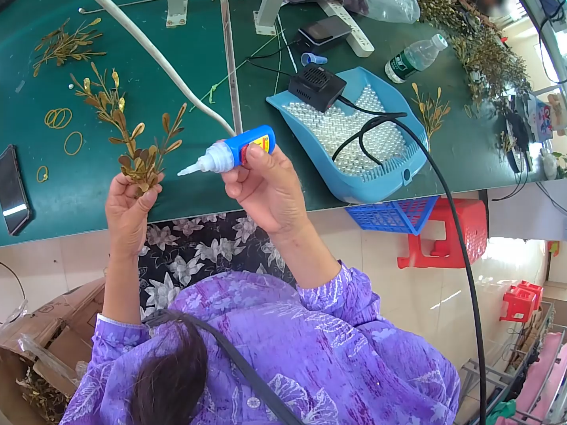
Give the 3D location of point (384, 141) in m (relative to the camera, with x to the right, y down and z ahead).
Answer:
(0.199, -0.140, 0.435)

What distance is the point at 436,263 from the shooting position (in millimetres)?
1254

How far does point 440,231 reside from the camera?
1.50 m

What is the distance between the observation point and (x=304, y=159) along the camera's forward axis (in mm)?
395

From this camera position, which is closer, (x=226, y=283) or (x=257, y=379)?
(x=257, y=379)

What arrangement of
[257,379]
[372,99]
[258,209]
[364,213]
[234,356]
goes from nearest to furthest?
1. [257,379]
2. [234,356]
3. [258,209]
4. [372,99]
5. [364,213]

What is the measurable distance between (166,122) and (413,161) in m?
0.39

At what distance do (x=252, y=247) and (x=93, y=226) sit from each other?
0.35 m

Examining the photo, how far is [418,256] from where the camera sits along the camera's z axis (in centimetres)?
135.0

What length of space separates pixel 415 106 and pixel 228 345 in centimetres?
60.8

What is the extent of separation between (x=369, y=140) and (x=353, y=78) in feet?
0.49

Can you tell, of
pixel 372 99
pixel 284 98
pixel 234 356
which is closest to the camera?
pixel 234 356

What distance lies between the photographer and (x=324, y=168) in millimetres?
367

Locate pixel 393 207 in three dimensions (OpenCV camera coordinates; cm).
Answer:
(45.6, -2.1, 93.1)

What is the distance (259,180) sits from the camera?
270 millimetres

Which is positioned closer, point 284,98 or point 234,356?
point 234,356

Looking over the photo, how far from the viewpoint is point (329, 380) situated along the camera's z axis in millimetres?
175

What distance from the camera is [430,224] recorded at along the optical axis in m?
1.56

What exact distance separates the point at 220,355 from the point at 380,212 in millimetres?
994

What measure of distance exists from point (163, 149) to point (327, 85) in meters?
0.28

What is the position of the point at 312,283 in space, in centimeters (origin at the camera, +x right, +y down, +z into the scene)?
(3.7, 9.1, 30.2)

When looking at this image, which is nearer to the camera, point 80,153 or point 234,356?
point 234,356

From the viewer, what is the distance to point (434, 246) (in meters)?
1.59
